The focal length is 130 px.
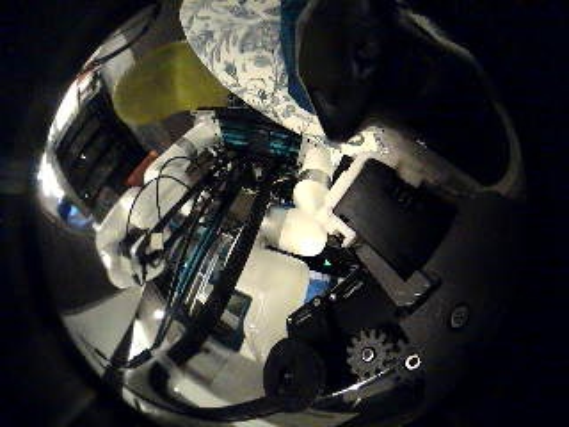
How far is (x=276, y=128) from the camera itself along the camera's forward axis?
1.322 feet

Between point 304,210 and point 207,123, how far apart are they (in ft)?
1.654

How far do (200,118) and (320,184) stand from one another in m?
0.524

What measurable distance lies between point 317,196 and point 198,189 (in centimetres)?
32.3

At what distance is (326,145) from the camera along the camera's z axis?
34.4 cm

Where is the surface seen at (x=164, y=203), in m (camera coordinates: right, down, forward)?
(-0.317, -0.018, 0.290)

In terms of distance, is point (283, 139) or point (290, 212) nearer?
point (290, 212)

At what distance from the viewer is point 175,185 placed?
0.314 meters

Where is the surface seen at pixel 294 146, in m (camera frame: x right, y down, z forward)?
(0.041, -0.221, 0.442)

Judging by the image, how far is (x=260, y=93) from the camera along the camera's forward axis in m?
0.260

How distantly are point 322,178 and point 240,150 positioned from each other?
390 mm

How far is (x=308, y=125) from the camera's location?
0.302 m

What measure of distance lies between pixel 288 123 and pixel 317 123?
0.244ft

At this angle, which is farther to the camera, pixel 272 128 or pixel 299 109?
pixel 272 128

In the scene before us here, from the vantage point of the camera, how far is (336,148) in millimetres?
332

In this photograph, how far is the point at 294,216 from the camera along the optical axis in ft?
0.923

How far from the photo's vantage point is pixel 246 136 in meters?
0.465

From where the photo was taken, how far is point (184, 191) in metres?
0.339

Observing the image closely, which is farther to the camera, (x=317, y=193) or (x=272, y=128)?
(x=272, y=128)

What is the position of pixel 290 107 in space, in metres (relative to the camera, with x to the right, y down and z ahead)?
(0.020, -0.247, 0.276)

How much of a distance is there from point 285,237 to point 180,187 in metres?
0.328
